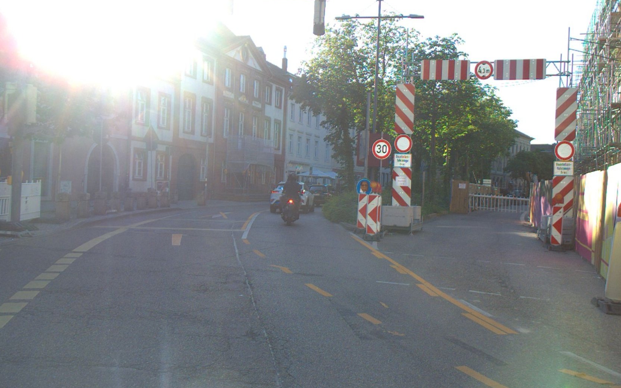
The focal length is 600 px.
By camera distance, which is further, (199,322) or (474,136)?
(474,136)

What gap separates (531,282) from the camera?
378 inches

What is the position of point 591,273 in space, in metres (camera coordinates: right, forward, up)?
(5.12, 10.85, -1.39)

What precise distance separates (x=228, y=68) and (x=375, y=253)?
126 feet

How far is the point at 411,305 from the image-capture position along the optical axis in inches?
287

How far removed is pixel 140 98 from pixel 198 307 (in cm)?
3383

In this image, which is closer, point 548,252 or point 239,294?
point 239,294

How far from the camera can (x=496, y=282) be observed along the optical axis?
9.48 m

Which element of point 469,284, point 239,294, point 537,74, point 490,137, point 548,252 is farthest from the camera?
point 490,137

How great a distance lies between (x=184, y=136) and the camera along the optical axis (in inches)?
1698

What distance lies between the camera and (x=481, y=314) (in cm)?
705

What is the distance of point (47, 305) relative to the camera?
6.88 metres

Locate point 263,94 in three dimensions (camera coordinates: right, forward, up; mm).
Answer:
(-4254, 54611, 8630)

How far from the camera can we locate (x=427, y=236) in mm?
17570

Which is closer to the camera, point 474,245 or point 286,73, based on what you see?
point 474,245

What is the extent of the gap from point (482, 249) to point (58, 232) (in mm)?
10172

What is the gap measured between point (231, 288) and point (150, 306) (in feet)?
4.85

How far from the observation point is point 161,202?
29.2m

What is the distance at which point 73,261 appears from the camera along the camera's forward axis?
10.0 m

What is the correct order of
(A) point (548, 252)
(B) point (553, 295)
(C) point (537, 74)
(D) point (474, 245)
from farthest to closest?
(C) point (537, 74) → (D) point (474, 245) → (A) point (548, 252) → (B) point (553, 295)

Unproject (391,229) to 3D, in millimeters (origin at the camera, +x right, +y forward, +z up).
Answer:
(2642, 19573, -1108)

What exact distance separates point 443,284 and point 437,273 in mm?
1285

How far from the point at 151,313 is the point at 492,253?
30.3 ft
